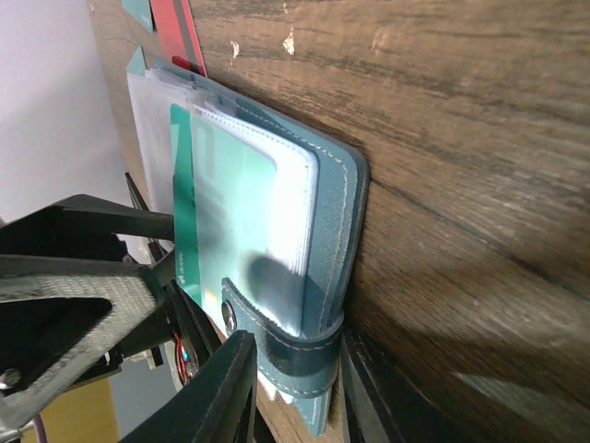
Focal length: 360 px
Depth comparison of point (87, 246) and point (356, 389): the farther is point (87, 246).
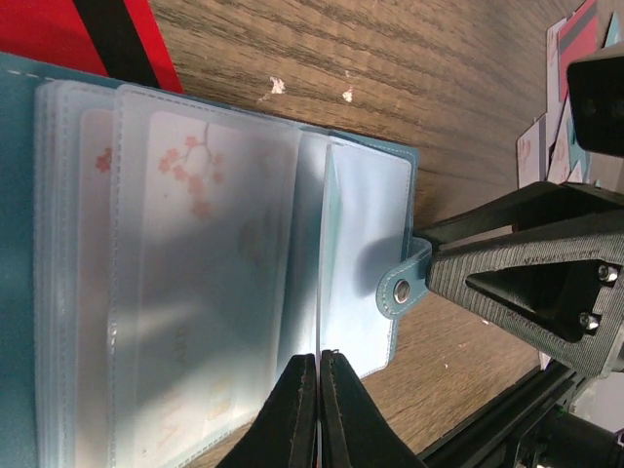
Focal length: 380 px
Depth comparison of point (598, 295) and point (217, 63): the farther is point (598, 295).
